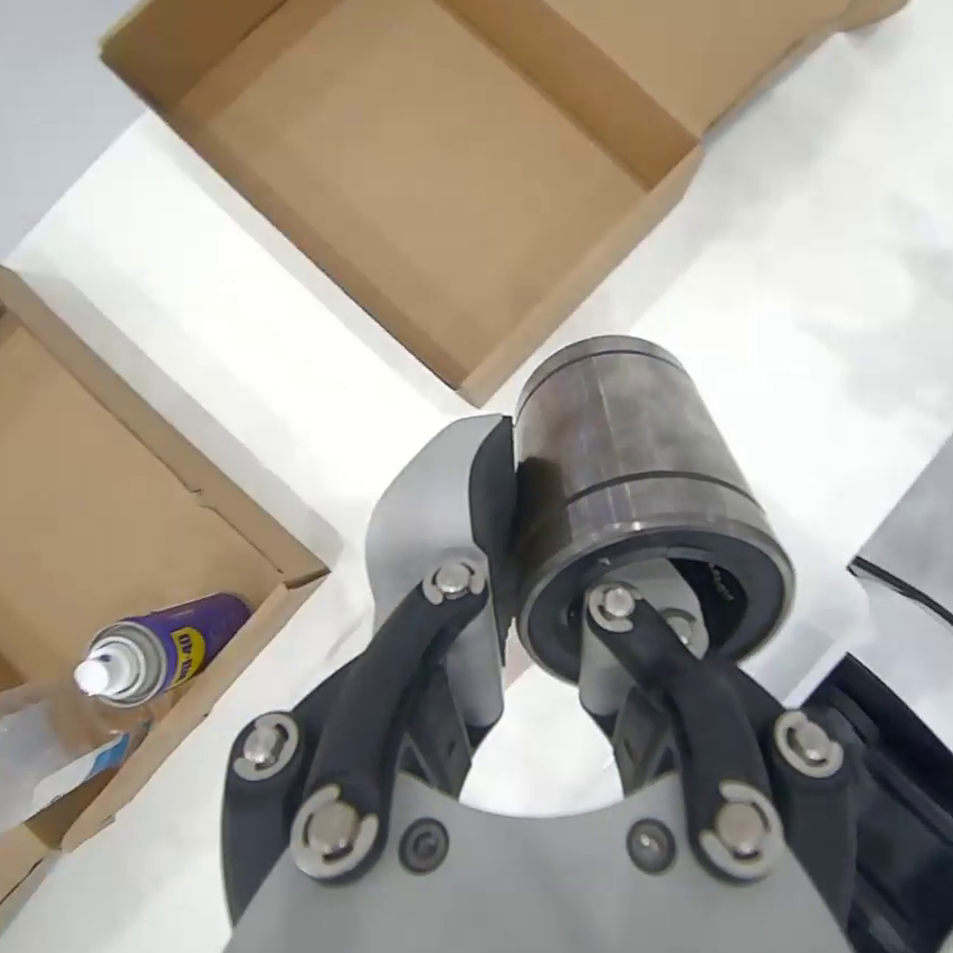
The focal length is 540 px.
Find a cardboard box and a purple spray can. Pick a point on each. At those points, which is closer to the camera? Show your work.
Cardboard box: at (15, 501), depth ~ 34.7 cm
Purple spray can: at (179, 637), depth ~ 27.8 cm
Comparison: 27.8 < 34.7
Closer: purple spray can
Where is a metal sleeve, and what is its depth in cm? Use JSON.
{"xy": [639, 501], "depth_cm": 10.6}
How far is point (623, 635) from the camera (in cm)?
9.0
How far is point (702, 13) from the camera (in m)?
0.344
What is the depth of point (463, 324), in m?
0.371
